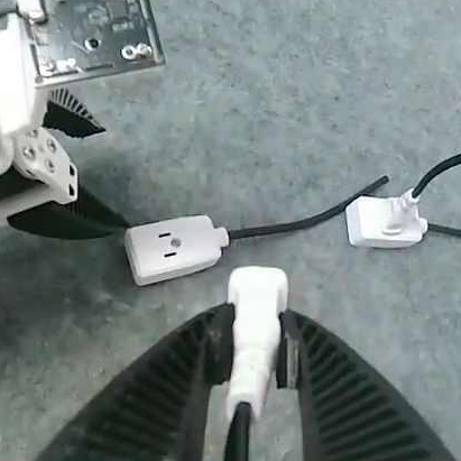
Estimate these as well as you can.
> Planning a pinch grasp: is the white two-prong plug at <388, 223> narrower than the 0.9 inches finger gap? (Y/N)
N.
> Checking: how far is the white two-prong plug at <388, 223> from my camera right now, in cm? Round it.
About 34 centimetres.
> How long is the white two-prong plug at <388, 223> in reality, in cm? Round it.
5 centimetres or so.
